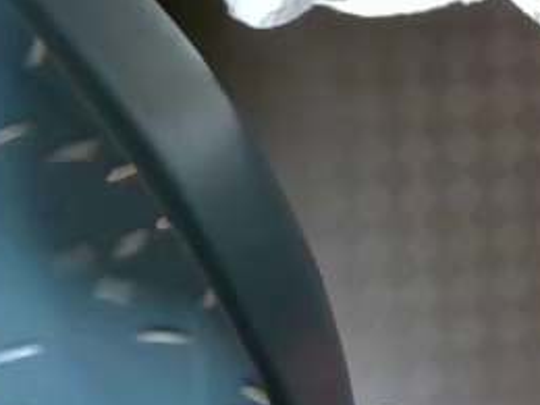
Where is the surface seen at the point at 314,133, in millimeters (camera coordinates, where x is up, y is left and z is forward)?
(25, -17, 242)

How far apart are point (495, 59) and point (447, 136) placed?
0.110ft

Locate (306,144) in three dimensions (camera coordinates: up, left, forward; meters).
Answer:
(0.021, -0.014, 0.242)

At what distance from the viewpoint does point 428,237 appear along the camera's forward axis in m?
0.249

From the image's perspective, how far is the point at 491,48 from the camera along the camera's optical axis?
0.242m

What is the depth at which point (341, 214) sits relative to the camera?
24.5 cm

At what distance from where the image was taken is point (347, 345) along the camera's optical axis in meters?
0.250

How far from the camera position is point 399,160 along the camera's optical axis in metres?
0.245

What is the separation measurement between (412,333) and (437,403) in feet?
0.101

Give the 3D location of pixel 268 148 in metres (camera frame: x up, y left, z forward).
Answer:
(0.019, 0.000, 0.242)

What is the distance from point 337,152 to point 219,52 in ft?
0.177

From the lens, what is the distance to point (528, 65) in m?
0.244

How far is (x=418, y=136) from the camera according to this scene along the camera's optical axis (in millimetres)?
244

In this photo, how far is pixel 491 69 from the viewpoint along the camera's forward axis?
0.797 feet

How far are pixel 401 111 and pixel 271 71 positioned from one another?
0.049 meters

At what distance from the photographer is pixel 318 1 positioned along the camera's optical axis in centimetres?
22.4
